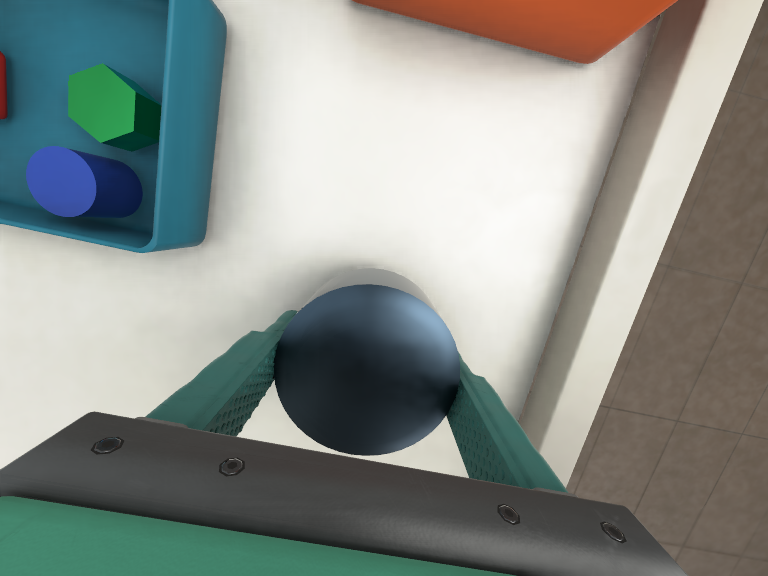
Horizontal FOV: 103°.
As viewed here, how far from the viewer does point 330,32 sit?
18.4cm

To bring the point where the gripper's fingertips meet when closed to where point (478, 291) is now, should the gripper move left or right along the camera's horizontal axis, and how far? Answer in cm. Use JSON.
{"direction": "right", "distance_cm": 7.8}

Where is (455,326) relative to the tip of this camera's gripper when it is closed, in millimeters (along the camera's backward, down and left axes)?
(-19, -9, -62)

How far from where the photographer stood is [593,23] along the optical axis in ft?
0.503

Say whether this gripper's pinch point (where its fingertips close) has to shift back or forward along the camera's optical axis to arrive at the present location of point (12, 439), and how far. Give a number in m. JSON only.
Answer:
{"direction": "forward", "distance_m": 0.032}

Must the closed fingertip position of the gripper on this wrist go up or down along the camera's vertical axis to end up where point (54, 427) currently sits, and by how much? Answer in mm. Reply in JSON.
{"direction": "down", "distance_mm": 70}

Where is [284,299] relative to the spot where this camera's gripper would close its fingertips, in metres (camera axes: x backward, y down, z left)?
(-0.013, -0.029, 0.060)

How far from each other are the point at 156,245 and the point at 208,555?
0.525 feet

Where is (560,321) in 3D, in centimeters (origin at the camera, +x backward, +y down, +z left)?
(-21.8, 2.4, -12.5)

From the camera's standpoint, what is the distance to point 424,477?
7.0cm

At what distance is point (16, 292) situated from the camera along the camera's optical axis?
21.3 centimetres

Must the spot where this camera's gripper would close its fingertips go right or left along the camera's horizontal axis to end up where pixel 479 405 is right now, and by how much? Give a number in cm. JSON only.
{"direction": "right", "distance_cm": 5.1}

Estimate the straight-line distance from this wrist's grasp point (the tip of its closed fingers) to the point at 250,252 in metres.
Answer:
0.101

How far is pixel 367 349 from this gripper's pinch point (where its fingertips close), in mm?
62

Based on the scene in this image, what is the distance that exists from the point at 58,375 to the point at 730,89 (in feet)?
5.788

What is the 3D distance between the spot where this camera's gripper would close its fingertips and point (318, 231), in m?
0.082

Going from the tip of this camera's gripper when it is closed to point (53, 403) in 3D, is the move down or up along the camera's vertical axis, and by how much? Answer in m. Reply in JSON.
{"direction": "down", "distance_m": 0.050}

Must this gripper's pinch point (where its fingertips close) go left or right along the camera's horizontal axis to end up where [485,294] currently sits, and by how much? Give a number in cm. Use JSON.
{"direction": "right", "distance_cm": 8.3}

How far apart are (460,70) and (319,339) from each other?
18.1 centimetres

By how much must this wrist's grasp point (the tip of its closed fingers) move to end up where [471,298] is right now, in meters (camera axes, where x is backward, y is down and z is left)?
(-0.015, -0.029, -0.073)
